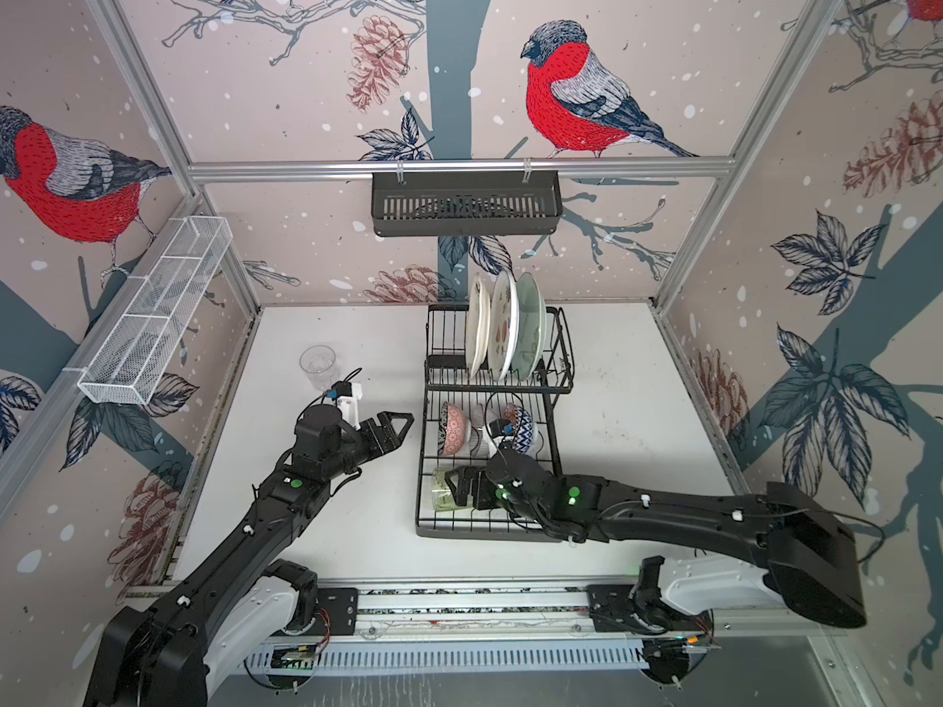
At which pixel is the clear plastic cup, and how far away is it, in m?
(320, 363), 1.067 m
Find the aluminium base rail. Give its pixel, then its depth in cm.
(421, 628), 73.4 cm
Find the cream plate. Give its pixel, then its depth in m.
(477, 327), 0.694 m
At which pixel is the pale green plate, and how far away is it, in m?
(530, 344), 0.711 m
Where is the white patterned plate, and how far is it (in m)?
(505, 348), 0.691 m
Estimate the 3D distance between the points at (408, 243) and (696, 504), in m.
0.857
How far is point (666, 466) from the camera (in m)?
0.899
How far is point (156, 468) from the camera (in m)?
0.863
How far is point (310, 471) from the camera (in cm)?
62.9
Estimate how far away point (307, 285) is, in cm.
122.9
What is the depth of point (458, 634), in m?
0.730
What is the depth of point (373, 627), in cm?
73.2
